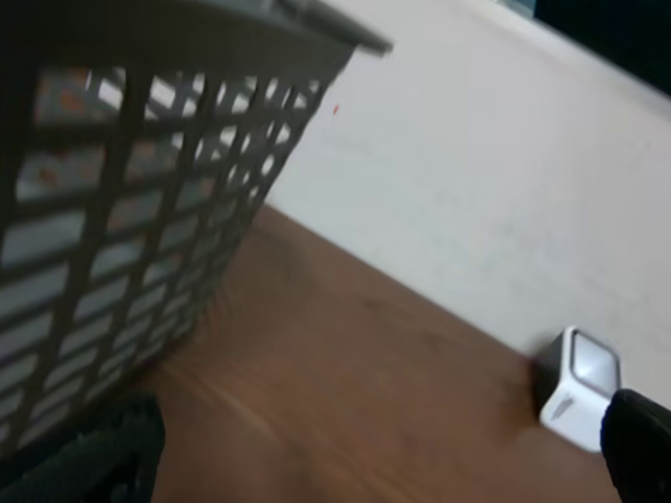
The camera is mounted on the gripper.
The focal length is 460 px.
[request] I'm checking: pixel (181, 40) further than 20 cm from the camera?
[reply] No.
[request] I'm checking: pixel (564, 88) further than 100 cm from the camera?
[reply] No.
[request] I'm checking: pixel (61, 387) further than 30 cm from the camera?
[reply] No.
